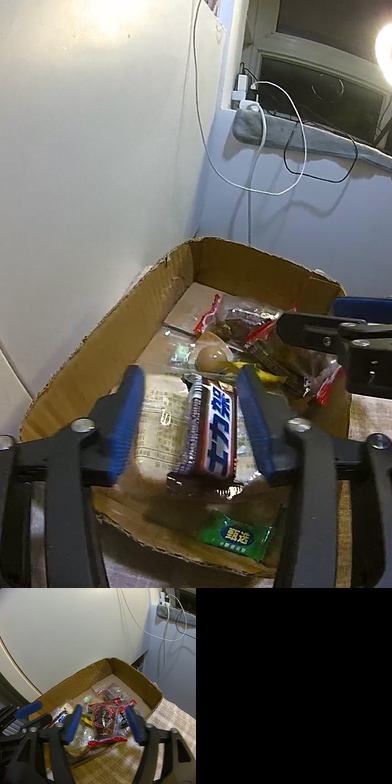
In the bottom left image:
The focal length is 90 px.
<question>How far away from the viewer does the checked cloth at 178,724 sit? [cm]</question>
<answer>13.7 centimeters from the camera.</answer>
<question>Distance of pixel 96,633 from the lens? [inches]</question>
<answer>Approximately 9.6 inches.</answer>
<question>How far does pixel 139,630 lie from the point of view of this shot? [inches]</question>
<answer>Somewhere near 14.4 inches.</answer>
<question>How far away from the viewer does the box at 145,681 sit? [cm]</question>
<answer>Close to 16.7 centimeters.</answer>
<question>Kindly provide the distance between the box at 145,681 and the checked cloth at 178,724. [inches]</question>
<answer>It comes to 5.2 inches.</answer>
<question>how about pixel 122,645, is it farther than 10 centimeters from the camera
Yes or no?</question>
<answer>Yes</answer>
